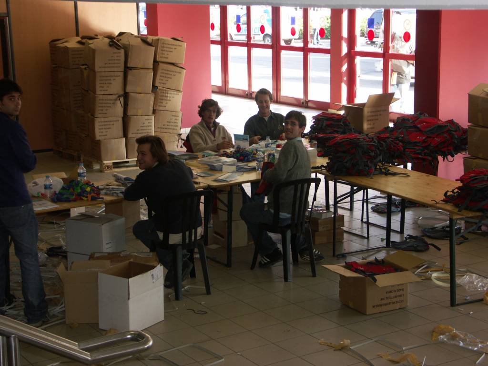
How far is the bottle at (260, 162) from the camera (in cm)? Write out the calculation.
Edge pixels: (260, 150), (260, 171)
True size ≈ 19.4 cm
Size in the image = 171 - 150 = 21 px
Focal length ≈ 960 px
Distance from the camera = focal length * true size / size in the image = 960 * 19.4 / 21 = 886.9 cm
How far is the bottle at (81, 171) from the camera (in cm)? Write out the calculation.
Edge pixels: (81, 162), (81, 182)
True size ≈ 16.8 cm
Size in the image = 182 - 162 = 20 px
Distance from the camera = focal length * true size / size in the image = 960 * 16.8 / 20 = 806.4 cm
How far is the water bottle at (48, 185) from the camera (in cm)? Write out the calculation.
Edge pixels: (48, 175), (49, 199)
True size ≈ 19.7 cm
Size in the image = sqrt((49 - 48)^2 + (199 - 175)^2) = 24 px
Distance from the camera = focal length * true size / size in the image = 960 * 19.7 / 24 = 788.0 cm
